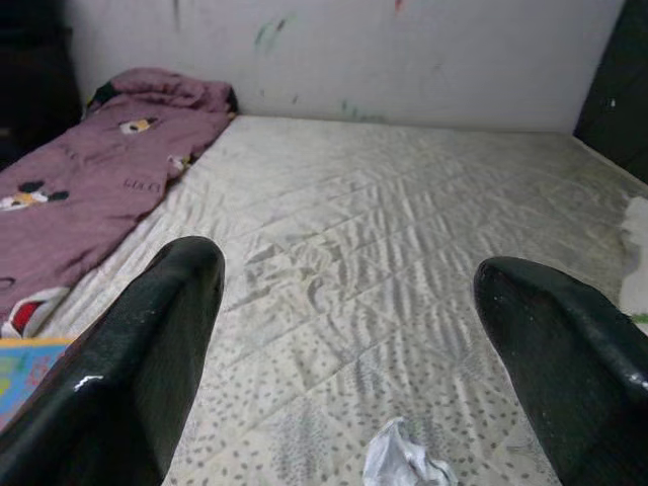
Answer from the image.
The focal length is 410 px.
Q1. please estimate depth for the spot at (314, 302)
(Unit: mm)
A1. Close to 677 millimetres.

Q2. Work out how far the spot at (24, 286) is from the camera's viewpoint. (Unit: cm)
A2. Roughly 64.6 centimetres from the viewpoint.

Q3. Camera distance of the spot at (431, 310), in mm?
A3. That's 672 millimetres.

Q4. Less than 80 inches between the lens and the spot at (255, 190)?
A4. Yes.

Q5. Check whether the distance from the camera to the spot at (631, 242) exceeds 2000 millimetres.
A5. No.

